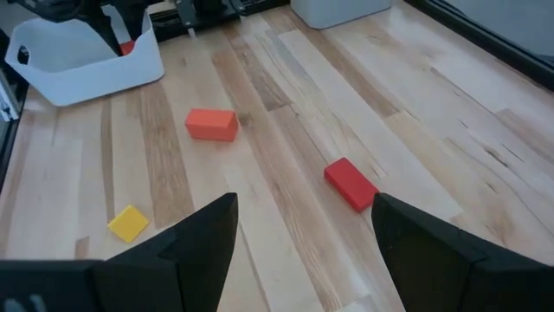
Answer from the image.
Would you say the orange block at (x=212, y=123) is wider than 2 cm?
yep
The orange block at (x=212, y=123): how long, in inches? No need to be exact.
3 in
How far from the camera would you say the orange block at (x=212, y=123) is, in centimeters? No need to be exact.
36 cm
